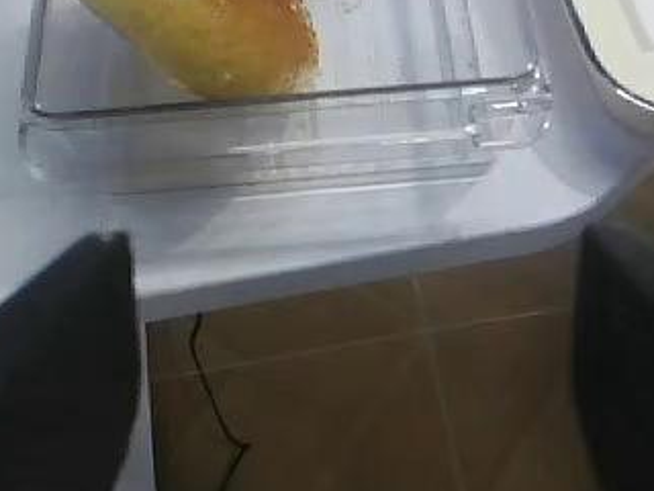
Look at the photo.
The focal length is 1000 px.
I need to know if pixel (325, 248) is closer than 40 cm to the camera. Yep.
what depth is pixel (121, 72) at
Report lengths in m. 0.303 m.
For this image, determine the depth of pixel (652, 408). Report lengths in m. 0.098 m.
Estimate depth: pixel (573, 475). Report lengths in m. 1.072 m.
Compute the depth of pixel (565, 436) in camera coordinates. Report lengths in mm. 1089 mm.
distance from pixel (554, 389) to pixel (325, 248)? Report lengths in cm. 87.4 cm.
